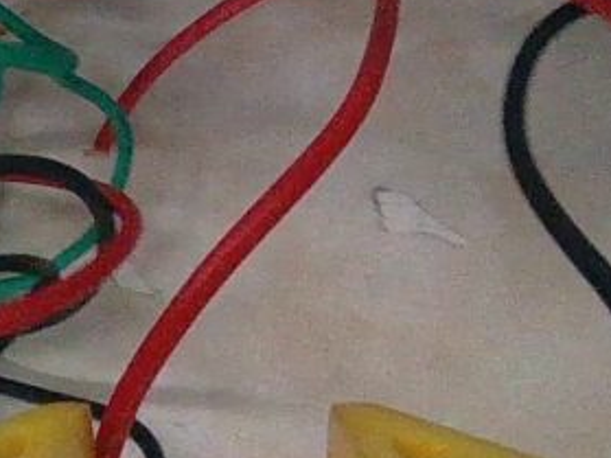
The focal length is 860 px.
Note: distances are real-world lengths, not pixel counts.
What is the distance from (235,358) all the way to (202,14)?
0.207ft

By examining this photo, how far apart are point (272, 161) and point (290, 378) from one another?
38mm

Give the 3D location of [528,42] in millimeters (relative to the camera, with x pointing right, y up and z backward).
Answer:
(36, 31, -143)

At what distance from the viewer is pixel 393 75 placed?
149 mm

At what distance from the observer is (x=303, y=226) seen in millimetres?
153

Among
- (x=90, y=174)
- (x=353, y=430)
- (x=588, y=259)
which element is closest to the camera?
(x=353, y=430)

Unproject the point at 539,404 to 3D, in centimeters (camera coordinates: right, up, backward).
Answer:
(3.6, -2.7, -14.2)

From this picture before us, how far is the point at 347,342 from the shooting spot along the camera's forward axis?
150 mm

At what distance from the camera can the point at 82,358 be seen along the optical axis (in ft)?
0.54

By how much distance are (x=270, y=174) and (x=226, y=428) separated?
0.04m

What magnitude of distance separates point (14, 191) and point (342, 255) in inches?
2.66

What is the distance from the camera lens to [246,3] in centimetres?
14.9

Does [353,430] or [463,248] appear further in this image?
[463,248]

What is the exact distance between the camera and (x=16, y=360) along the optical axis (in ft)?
0.55

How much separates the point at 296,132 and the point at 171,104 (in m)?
0.03

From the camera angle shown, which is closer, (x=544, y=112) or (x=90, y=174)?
(x=544, y=112)

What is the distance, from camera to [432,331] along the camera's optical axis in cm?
14.7

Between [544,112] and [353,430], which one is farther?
[544,112]

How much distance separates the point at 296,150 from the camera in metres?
0.15

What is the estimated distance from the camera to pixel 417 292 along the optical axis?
0.484ft

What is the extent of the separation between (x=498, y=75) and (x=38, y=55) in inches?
2.99

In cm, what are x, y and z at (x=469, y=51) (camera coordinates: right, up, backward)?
(2.7, 3.0, -14.6)

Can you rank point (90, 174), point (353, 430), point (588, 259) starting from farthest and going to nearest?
point (90, 174)
point (588, 259)
point (353, 430)
